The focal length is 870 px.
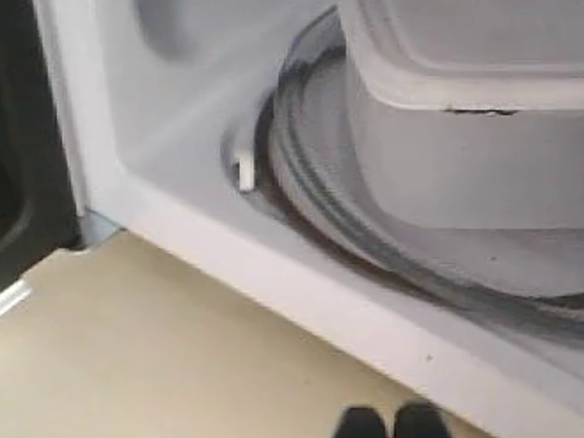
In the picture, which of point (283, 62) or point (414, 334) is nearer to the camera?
point (414, 334)

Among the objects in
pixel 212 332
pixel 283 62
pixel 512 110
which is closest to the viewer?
pixel 512 110

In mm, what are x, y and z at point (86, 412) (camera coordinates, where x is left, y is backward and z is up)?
(69, -308, -66)

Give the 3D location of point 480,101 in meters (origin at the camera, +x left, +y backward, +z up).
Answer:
(-0.055, -0.252, 0.034)

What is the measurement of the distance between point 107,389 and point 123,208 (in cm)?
6.6

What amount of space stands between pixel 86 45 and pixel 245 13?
0.323 feet

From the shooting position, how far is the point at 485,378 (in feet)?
0.883

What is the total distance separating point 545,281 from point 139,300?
0.512ft

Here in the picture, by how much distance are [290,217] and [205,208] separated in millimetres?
30

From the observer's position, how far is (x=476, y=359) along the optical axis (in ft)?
0.879

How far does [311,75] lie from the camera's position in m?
0.372

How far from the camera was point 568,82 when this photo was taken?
0.252 meters

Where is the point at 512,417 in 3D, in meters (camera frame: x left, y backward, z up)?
(-0.070, -0.271, -0.063)

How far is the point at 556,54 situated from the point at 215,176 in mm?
130

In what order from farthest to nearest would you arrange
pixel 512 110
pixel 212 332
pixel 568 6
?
1. pixel 212 332
2. pixel 568 6
3. pixel 512 110

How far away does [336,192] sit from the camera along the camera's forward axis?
12.18 inches

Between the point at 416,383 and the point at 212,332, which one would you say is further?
the point at 212,332

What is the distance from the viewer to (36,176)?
0.314 meters

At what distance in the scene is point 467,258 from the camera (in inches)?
11.52

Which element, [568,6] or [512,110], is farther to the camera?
[568,6]

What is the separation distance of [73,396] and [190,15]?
147mm

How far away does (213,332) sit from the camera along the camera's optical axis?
33.5 cm

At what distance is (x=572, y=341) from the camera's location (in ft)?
0.895
